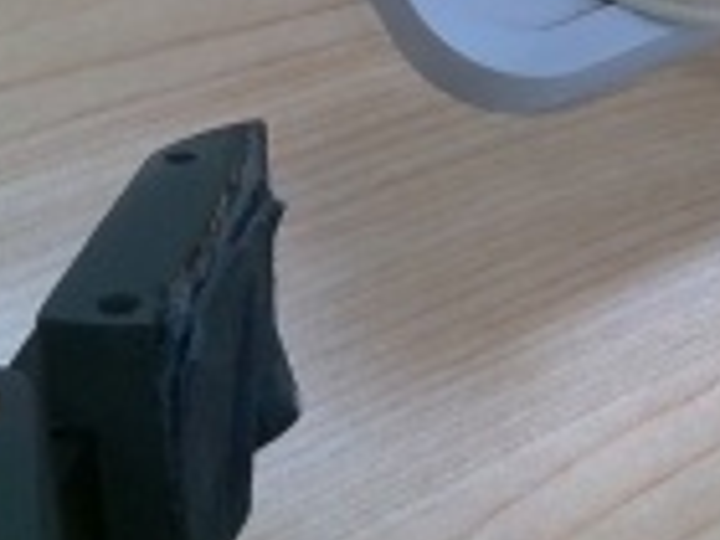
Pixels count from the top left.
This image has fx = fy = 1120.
Prompt: How far away from the viewer does pixel 321,388 sit?
[A] 25.1cm
[B] 37.3cm
[C] 16.8cm
Response: C

Prompt: How far is pixel 84,383 from pixel 213,264?
[A] 6.0cm
[B] 12.6cm
[C] 2.8cm
[D] 1.4cm
Response: D

Prompt: Estimate how far from the lens pixel 676,537 is.
[A] 16.9cm
[B] 24.9cm
Response: A

Prompt: Looking at this photo, what's the depth of pixel 213,264?
[A] 8.3cm
[B] 5.7cm
[C] 17.2cm
[D] 11.9cm
Response: A

Prompt: I want to know how far pixel 383,321 is from the camera.
[A] 27.5cm
[B] 17.4cm
Response: B

